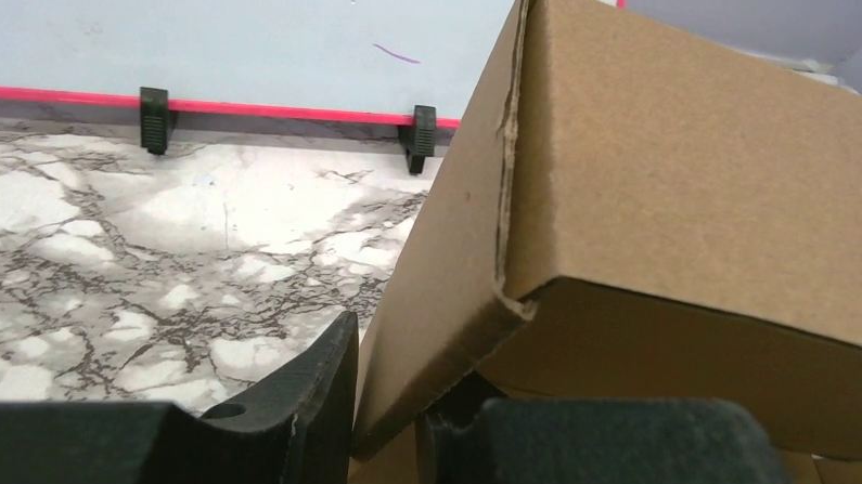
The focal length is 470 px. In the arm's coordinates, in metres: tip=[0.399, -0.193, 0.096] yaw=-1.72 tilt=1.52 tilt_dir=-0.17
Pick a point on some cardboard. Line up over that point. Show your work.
Cardboard: pixel (630, 263)
Spot straight below the gripper: (383, 322)
Offset right in the picture ≈ 0.009 m
Offset up in the picture ≈ -0.042 m, after correcting for the viewing angle (in raw pixels, the point is above the landing spot)
Picture right, in the arm's axes = (cos(yaw), sin(yaw)) = (cos(-1.72), sin(-1.72)) = (-0.149, -0.989)
Picture up, in the arm's axes = (-sin(yaw), cos(yaw)) = (0.989, -0.149)
Move = offset right × picture right + offset up × picture up = 0.009 × (-0.149, -0.989) + (-0.042) × (0.989, -0.149) = (-0.043, -0.003) m
Goal = tip + move = (0.399, -0.193) + (-0.043, -0.003) = (0.356, -0.196) m
Distance to move = √((-0.043)² + (-0.003)²) = 0.043 m
Lined up before the move (within 0.02 m)? 0.043 ≥ 0.02, so no
